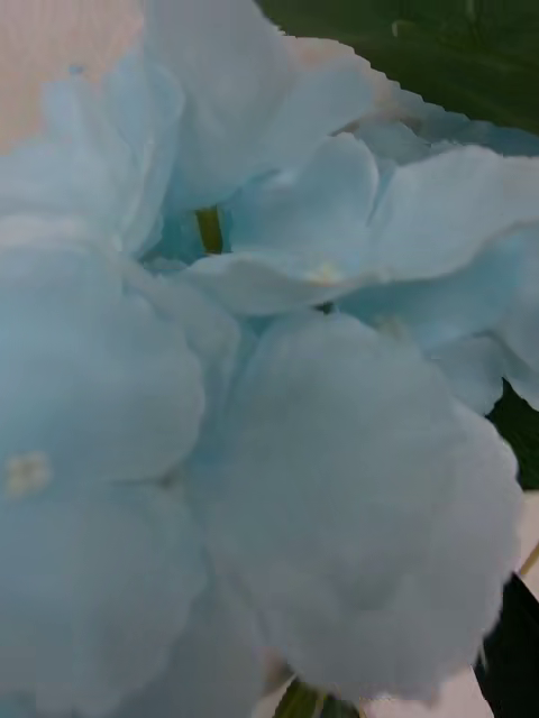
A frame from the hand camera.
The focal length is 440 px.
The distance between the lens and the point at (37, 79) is 11 centimetres.
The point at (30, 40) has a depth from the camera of 11 centimetres.
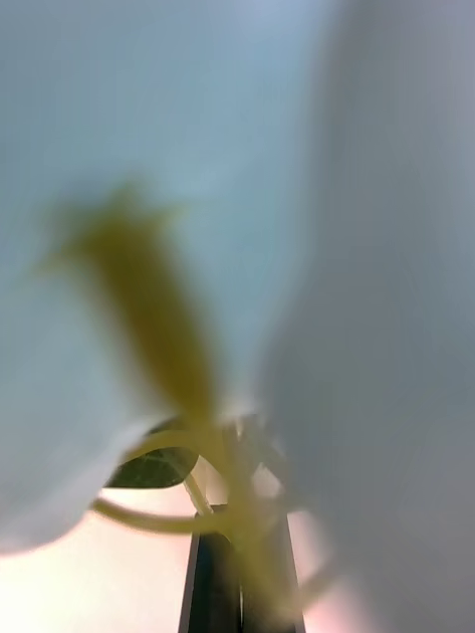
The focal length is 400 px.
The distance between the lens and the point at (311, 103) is 12 centimetres.
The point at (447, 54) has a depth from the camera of 11 centimetres.
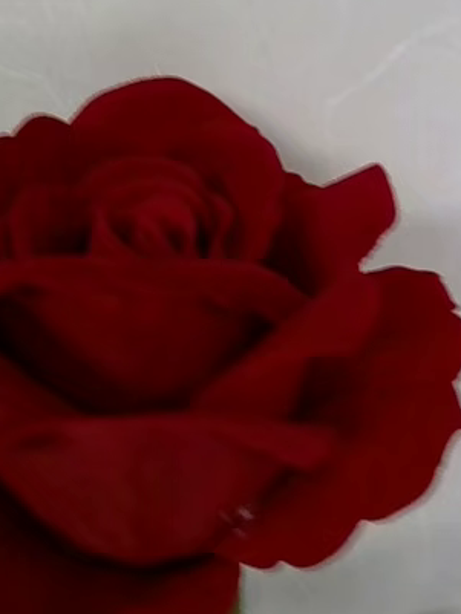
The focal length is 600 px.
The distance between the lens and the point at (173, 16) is 11 centimetres.
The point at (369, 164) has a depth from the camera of 12 centimetres.
